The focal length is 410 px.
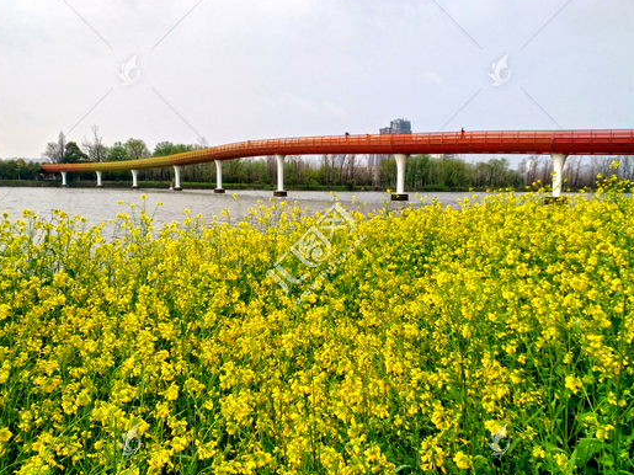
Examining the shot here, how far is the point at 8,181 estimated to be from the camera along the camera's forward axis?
2788 inches

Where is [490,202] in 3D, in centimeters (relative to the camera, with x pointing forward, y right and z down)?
(985, 419, -84)

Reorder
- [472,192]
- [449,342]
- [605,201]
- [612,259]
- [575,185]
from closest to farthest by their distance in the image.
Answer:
[449,342], [612,259], [605,201], [472,192], [575,185]

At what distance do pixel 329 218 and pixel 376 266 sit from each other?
370cm

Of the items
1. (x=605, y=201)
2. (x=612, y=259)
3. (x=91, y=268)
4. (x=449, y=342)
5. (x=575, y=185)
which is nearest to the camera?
(x=449, y=342)

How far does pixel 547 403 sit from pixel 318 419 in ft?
5.00

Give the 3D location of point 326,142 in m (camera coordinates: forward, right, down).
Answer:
(40.73, 0.98, -9.44)

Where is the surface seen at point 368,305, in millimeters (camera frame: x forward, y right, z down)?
(4687, 601, 798)

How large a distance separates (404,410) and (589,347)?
1.13 m

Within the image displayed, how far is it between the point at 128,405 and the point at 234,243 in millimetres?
4112

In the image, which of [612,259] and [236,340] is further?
[612,259]

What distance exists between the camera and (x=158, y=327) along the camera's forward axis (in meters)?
3.83

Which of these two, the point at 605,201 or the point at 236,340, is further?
the point at 605,201

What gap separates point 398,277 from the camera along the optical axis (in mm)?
5356

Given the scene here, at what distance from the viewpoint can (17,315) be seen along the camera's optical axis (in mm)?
4274

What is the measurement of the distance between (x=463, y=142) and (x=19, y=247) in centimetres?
3241

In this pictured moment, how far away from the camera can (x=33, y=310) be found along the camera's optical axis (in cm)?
382

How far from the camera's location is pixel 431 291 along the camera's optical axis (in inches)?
171

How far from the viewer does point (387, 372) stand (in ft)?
9.18

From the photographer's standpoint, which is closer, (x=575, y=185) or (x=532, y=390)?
(x=532, y=390)

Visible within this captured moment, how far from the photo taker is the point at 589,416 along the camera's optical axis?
1.89m

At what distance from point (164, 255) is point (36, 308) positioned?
8.65 feet

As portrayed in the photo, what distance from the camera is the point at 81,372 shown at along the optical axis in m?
3.04
